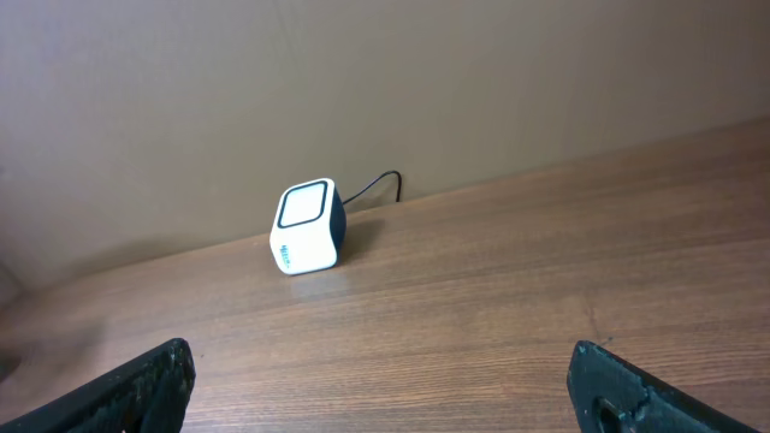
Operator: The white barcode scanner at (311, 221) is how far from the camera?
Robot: about 0.521 metres
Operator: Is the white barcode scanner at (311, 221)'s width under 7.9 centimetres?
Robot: no
